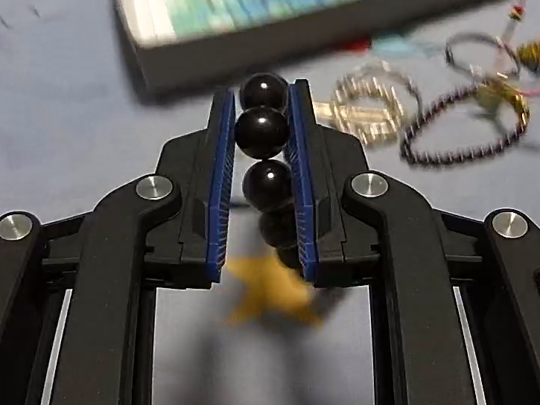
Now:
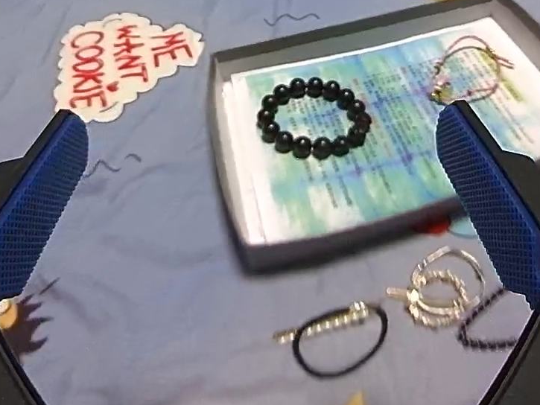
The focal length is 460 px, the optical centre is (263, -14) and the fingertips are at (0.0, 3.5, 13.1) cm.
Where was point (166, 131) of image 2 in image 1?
out of view
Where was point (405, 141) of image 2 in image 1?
out of view
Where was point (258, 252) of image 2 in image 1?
[150, 59]
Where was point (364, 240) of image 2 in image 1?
[274, 57]
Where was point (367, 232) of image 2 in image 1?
[274, 39]
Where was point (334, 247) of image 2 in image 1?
[239, 65]
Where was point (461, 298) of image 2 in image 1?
[395, 112]
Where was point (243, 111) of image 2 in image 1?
out of view
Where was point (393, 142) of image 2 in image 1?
out of view
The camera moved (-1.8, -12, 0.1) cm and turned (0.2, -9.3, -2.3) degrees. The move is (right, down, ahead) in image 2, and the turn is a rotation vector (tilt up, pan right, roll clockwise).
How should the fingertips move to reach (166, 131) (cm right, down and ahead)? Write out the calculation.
In image 1: out of view, so can't triangulate
Estimated depth ≈ 35.7 cm
Right of the camera ≈ -7.9 cm
Down from the camera ≈ 11.9 cm
From the fingertips = (right, down, depth) − fingertips = (-7.9, 11.9, 35.7) − (0.0, 3.5, 13.1) = (-7.9, 8.4, 22.6) cm
Would closing now pinch that exact spot? no
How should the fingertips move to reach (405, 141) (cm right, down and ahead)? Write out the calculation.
In image 1: out of view, so can't triangulate
Estimated depth ≈ 32.8 cm
Right of the camera ≈ 11.0 cm
Down from the camera ≈ 12.0 cm
From the fingertips = (right, down, depth) − fingertips = (11.0, 12.0, 32.8) − (0.0, 3.5, 13.1) = (11.0, 8.5, 19.7) cm
Would closing now pinch that exact spot? no
